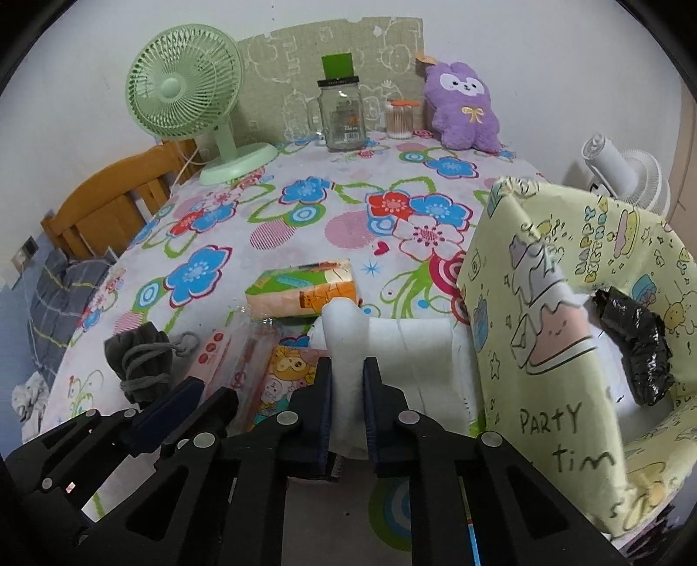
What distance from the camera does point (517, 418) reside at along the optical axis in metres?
0.083

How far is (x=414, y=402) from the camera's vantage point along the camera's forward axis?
12.2cm

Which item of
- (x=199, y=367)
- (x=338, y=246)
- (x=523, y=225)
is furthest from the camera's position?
(x=338, y=246)

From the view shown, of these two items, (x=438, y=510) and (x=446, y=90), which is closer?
(x=438, y=510)

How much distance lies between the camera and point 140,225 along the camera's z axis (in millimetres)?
652

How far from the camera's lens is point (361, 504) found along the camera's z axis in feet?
0.361

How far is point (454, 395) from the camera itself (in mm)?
124

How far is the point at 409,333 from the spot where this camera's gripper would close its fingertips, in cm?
3.7

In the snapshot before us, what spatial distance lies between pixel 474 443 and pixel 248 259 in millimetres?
245

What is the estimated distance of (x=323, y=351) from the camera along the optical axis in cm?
14.9

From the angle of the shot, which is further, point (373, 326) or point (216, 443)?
point (373, 326)

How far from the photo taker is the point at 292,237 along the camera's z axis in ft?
0.872

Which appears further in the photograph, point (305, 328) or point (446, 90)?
point (446, 90)

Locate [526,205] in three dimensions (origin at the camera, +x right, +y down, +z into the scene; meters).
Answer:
(0.096, -0.050, 0.114)

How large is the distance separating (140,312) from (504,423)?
1.052ft

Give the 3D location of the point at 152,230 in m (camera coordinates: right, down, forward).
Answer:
(-0.322, -0.112, 0.351)

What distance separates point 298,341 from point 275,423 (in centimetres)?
10.9

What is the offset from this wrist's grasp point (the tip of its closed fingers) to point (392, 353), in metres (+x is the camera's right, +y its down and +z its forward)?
(0.023, -0.008, 0.005)

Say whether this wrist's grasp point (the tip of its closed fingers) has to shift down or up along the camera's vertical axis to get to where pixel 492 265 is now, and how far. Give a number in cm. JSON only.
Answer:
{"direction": "up", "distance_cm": 5.3}

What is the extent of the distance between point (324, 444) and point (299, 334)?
0.397 ft

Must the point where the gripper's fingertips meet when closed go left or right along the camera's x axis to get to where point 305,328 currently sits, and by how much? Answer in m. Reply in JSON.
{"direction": "left", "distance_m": 0.030}

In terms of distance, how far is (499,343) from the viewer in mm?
108

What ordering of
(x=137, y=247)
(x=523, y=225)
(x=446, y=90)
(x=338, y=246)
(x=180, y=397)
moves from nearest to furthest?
(x=523, y=225)
(x=180, y=397)
(x=338, y=246)
(x=137, y=247)
(x=446, y=90)

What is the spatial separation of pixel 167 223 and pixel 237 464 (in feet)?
1.404

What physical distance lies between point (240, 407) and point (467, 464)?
0.354 feet

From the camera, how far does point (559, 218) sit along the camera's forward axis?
0.115 metres

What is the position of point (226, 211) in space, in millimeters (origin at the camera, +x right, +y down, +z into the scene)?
(-167, -121, 334)
